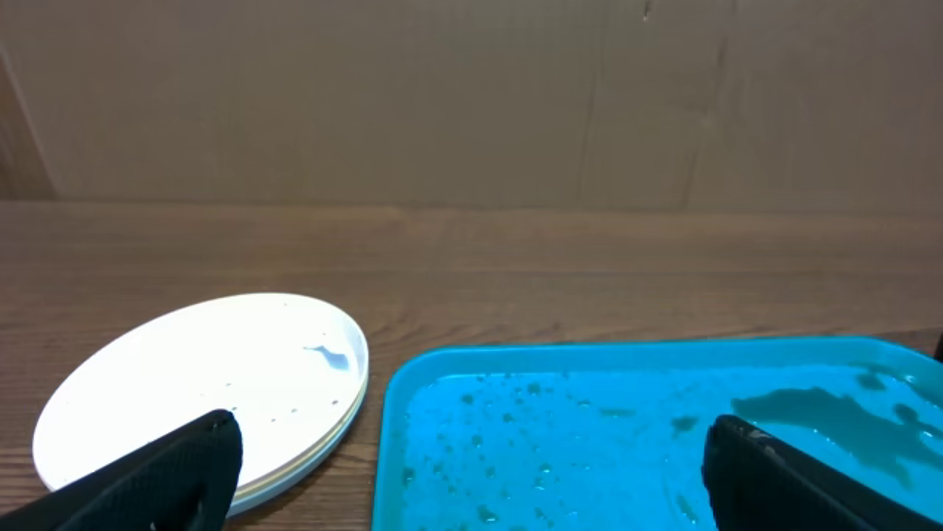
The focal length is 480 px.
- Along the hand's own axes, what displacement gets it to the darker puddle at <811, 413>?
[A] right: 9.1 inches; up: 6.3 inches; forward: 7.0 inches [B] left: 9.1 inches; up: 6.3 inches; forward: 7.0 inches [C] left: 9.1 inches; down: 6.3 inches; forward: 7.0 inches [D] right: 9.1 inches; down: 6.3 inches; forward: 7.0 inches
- D
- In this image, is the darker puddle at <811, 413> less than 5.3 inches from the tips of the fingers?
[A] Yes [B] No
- B
